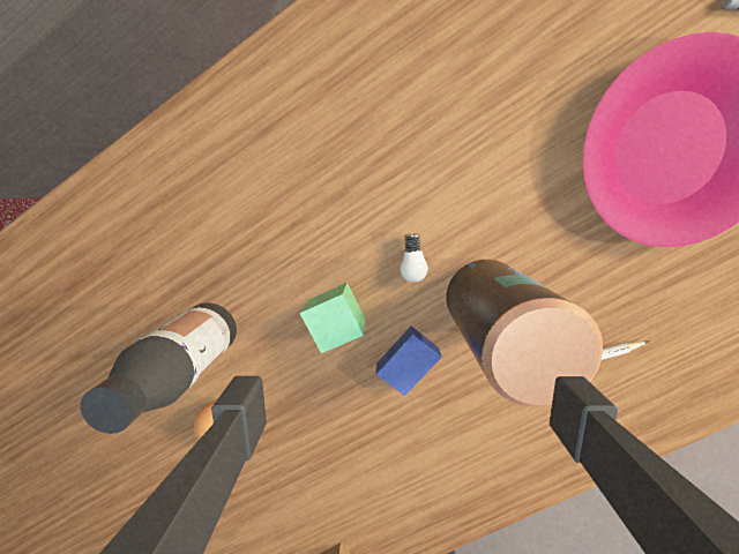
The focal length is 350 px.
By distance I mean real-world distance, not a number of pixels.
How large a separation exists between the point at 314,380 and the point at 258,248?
135 mm

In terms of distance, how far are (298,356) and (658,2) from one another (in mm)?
397

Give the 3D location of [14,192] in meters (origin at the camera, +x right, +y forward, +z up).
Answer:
(-0.700, 0.692, 0.167)

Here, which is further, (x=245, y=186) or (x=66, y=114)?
(x=66, y=114)

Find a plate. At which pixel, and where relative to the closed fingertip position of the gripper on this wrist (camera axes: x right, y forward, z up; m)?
[669,143], offset (0.220, 0.154, 0.146)

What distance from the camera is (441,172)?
28.7 centimetres

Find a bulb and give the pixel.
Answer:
[412, 260]

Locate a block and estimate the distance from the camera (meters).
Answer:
(334, 317), 0.280 meters

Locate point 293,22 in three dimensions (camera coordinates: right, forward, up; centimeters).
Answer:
(-5.7, 26.5, 19.2)

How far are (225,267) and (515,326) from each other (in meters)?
0.243

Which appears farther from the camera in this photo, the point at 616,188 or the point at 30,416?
the point at 30,416

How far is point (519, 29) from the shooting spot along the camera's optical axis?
0.262 meters

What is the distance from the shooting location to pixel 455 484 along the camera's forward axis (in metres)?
0.358

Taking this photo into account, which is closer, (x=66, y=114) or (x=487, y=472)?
(x=487, y=472)

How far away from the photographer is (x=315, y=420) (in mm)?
346

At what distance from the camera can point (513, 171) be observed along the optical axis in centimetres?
28.5

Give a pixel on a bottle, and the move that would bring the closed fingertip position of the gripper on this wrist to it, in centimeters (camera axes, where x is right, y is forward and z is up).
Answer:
[159,367], offset (-14.8, 10.7, -1.6)

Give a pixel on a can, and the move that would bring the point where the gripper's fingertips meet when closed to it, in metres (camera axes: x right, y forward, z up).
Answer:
(522, 331), offset (0.070, 0.069, 0.013)

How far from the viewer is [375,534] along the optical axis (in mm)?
377

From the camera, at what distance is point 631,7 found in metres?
0.256

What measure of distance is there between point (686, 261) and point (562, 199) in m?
0.121

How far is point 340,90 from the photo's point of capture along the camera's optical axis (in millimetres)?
275
